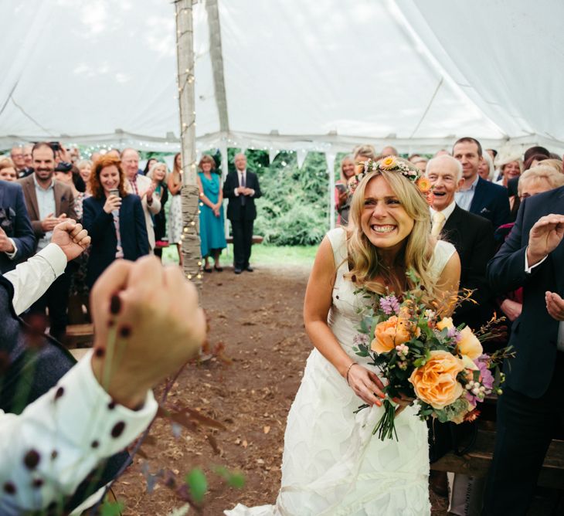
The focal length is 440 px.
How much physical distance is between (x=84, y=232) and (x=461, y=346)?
4.99 ft

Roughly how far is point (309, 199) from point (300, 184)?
671 mm

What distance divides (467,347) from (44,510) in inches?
58.8

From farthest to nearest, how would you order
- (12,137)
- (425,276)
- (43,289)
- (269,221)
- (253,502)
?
(269,221) → (12,137) → (253,502) → (425,276) → (43,289)

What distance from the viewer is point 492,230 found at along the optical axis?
3.27 metres

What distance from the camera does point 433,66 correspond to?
777 centimetres

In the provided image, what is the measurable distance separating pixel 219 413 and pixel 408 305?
2.84 metres

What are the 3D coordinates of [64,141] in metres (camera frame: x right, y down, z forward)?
(-4.93, -2.64, 10.07)

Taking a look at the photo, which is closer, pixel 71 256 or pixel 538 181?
pixel 71 256

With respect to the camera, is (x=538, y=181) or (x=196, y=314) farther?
(x=538, y=181)

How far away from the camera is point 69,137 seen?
10.1 metres

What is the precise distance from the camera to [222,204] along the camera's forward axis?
9.97m

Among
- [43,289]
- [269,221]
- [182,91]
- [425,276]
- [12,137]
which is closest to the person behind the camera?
[43,289]

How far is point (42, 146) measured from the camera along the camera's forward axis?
459 centimetres

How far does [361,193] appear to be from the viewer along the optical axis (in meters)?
2.19

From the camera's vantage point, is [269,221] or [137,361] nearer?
[137,361]

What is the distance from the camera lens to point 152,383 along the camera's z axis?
1.60 feet

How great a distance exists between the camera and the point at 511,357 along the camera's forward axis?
7.84 feet

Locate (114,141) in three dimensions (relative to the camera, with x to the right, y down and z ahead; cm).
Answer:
(-391, -272, 1038)

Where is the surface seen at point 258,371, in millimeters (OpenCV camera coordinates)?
(-262, 1266, 4934)

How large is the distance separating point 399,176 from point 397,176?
0.01 metres

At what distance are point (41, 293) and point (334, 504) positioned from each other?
1460mm

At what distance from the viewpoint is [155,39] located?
793 centimetres
